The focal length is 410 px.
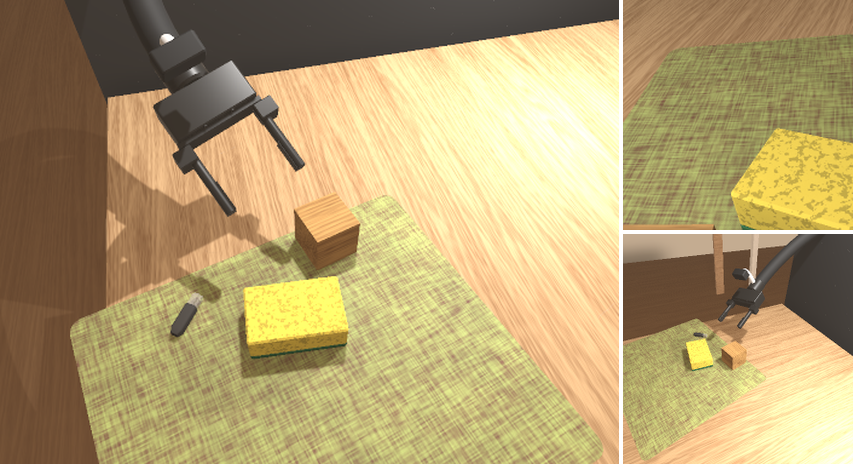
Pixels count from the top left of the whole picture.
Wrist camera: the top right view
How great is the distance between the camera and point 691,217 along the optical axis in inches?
11.59

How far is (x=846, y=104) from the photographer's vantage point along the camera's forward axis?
1.176ft

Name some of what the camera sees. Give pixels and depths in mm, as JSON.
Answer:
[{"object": "sponge", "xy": [831, 198], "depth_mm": 234}]

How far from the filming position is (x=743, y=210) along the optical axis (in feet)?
0.846

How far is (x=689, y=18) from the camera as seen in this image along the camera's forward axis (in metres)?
0.589
